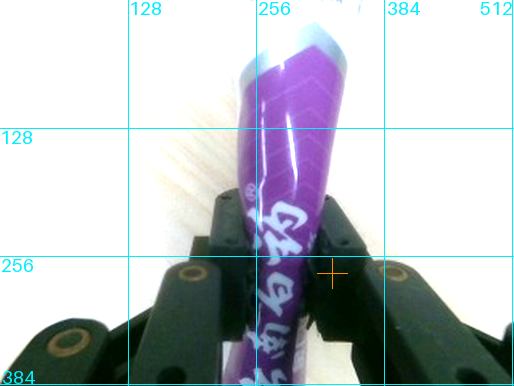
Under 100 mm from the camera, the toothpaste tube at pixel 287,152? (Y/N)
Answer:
Y.
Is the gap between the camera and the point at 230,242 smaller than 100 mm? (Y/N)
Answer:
Y.
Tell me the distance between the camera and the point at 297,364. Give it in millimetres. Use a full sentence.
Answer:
Along the camera's viewing axis, the point at 297,364 is 83 mm out.
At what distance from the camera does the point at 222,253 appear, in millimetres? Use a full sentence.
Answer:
The camera sees the point at 222,253 at a depth of 70 mm.
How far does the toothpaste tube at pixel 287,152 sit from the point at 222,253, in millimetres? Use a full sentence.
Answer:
The Euclidean distance from the point at 222,253 to the toothpaste tube at pixel 287,152 measures 24 mm.
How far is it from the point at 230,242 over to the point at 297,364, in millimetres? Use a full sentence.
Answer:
The straight-line distance between the point at 230,242 and the point at 297,364 is 36 mm.
